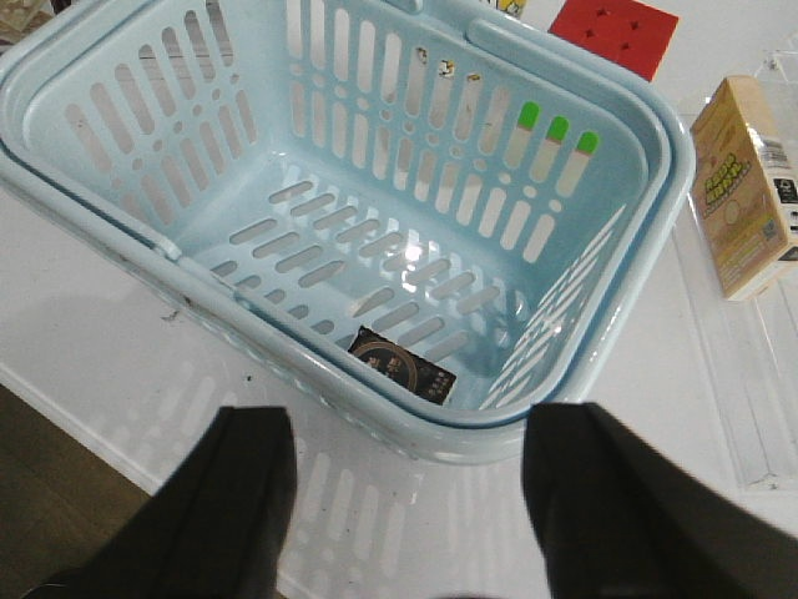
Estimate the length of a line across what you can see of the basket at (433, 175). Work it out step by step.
Real size ≈ 31.2 cm
Edges: (51, 24), (623, 316)
Size in pixels = √((623 - 51)² + (316 - 24)²) = 642 px
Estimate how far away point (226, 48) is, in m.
0.414
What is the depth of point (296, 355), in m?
0.240
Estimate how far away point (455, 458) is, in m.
0.232
